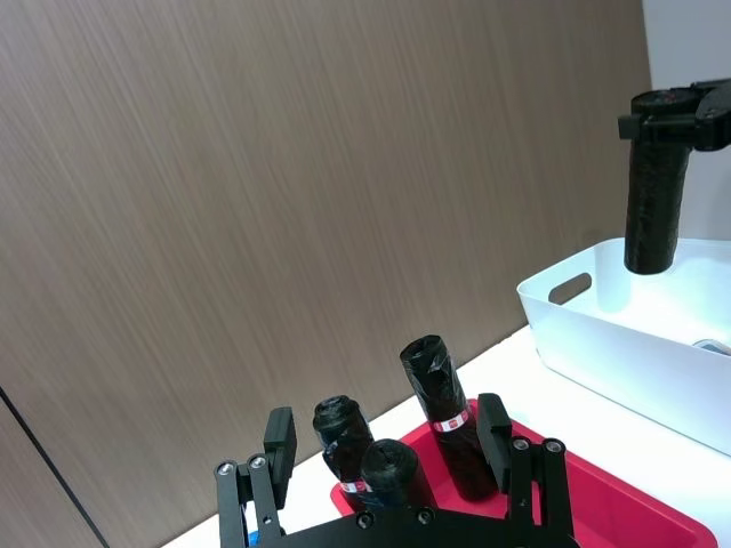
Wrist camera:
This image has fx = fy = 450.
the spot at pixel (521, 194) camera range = 68 centimetres
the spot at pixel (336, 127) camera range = 55 centimetres
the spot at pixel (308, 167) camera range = 54 centimetres
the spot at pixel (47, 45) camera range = 42 centimetres
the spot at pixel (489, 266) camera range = 67 centimetres
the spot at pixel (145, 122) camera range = 46 centimetres
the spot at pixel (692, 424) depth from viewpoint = 42 centimetres
